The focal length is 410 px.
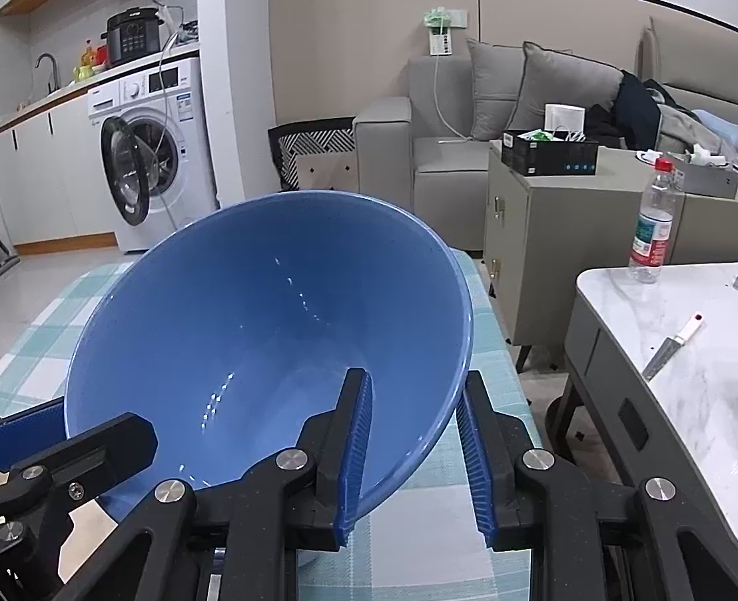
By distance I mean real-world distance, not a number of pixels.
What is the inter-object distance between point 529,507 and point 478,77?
1781 mm

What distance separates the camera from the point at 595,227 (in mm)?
693

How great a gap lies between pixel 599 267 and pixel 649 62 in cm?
160.5

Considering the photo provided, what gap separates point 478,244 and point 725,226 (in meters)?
0.87

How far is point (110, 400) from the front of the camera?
0.501 ft

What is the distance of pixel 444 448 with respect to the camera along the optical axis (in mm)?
300

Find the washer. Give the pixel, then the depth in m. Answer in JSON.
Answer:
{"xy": [153, 155], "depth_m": 1.421}

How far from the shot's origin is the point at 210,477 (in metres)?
0.17

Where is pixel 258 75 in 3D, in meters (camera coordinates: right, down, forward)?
(-0.541, -1.037, 1.654)

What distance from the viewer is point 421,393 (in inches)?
5.45

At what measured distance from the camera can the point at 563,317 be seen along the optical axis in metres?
0.81

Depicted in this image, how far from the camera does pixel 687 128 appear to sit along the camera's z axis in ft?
3.42

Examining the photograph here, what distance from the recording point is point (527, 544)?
66 mm

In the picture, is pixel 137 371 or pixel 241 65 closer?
pixel 137 371

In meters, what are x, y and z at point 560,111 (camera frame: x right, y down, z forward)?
(0.464, -0.468, 0.849)

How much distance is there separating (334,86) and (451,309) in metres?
2.01

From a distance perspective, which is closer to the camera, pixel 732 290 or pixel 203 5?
pixel 732 290

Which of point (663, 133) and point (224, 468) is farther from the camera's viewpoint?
point (663, 133)
